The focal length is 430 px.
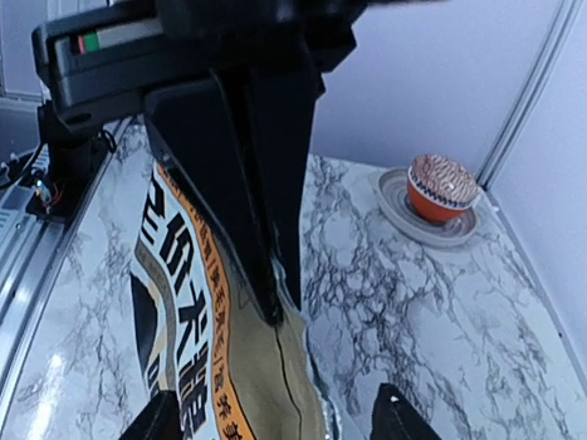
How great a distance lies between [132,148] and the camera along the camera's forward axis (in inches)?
25.91

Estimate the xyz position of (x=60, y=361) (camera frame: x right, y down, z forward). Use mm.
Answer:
(-228, 144, 374)

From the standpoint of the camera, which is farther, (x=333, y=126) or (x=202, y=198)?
(x=333, y=126)

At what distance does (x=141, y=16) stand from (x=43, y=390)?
1.260ft

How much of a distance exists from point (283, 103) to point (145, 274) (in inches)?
8.34

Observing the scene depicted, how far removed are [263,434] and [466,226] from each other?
631 mm

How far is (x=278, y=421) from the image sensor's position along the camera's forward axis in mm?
130

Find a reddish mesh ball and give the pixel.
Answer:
[440,187]

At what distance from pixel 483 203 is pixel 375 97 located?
29.9 cm

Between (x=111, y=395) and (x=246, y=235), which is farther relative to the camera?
(x=111, y=395)

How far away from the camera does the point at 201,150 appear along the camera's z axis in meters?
0.108

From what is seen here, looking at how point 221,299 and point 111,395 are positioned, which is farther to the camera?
point 111,395

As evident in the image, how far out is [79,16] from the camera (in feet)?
0.305

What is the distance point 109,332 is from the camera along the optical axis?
41.6cm

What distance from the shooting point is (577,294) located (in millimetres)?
592

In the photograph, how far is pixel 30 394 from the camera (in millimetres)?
337

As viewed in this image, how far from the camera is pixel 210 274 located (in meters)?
0.204

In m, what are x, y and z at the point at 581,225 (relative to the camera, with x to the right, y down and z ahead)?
(0.473, 0.017, 0.606)
